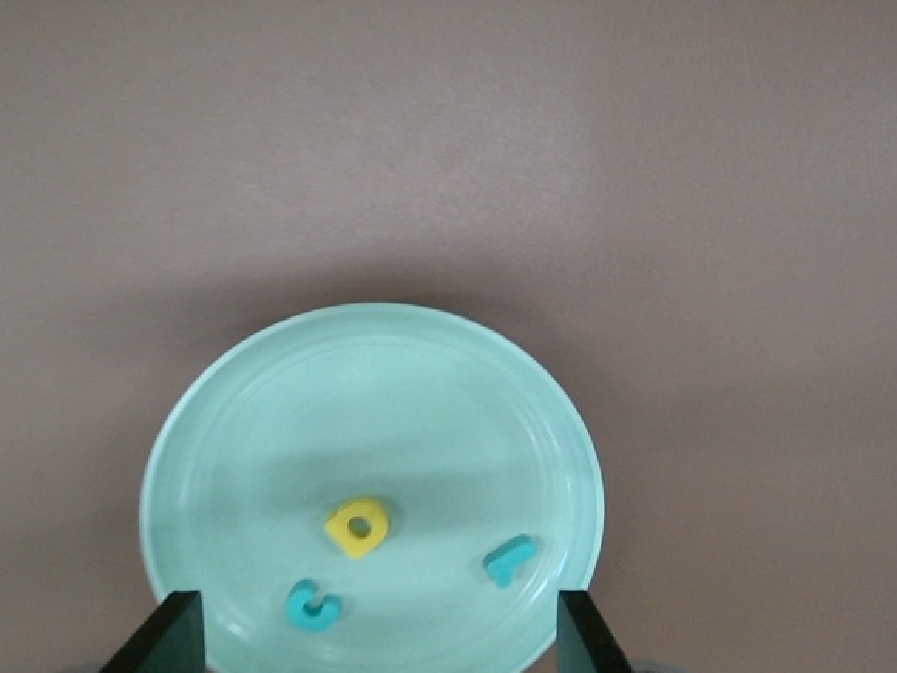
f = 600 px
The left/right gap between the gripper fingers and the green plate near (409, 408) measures 6 mm to the right.
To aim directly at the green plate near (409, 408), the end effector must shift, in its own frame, up.
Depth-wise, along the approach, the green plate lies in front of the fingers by 107 mm.
